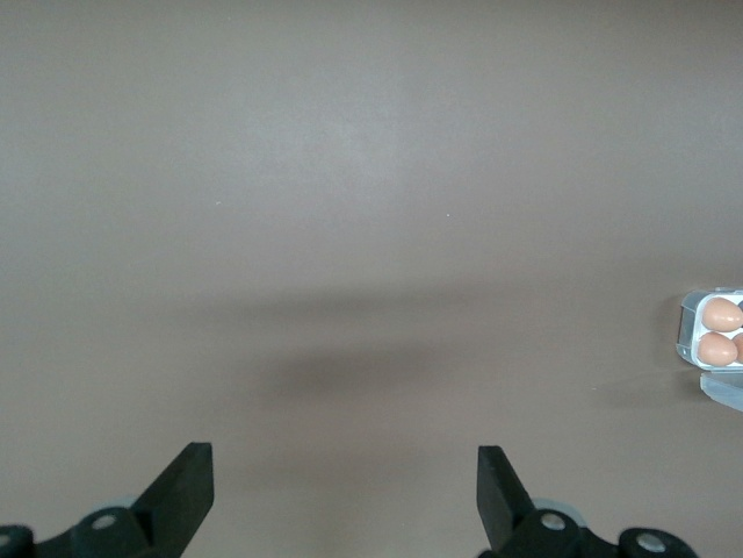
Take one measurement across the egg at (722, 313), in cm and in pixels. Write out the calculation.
Physical size ~ 4.2 cm
Edge pixels: (722, 298), (722, 331)
Size in pixels = 331 - 298 = 33 px
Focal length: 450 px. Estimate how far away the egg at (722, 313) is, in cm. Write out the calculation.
Distance from the camera = focal length * physical size / size in pixels = 450 * 4.2 / 33 = 57.3 cm
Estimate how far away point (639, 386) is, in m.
0.606
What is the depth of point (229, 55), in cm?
50.8
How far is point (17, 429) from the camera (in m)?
0.561
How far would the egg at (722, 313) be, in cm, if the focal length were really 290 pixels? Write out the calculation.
Distance from the camera = focal length * physical size / size in pixels = 290 * 4.2 / 33 = 36.9 cm
